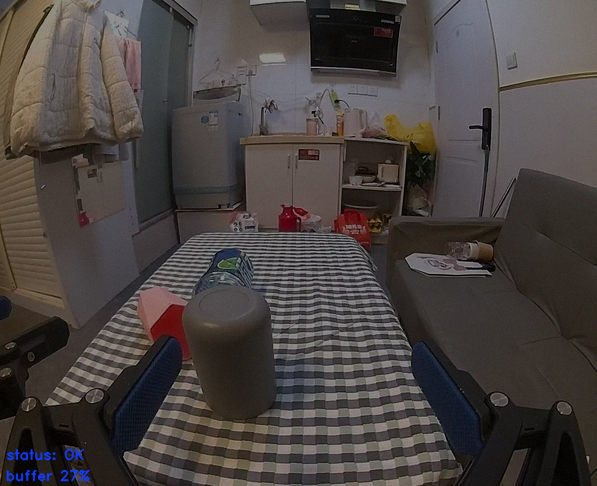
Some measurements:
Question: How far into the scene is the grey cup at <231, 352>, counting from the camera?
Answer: 177 millimeters

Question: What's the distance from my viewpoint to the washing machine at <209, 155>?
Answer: 1877 millimeters

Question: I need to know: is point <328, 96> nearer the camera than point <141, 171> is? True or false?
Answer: False

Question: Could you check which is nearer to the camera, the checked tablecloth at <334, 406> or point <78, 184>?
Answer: The checked tablecloth at <334, 406>

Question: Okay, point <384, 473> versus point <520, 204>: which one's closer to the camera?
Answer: Point <384, 473>

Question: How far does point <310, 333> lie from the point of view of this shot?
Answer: 318 millimeters

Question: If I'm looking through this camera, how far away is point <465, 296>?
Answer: 774 millimeters

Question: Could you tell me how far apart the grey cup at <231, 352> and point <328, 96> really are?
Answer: 2380 millimeters

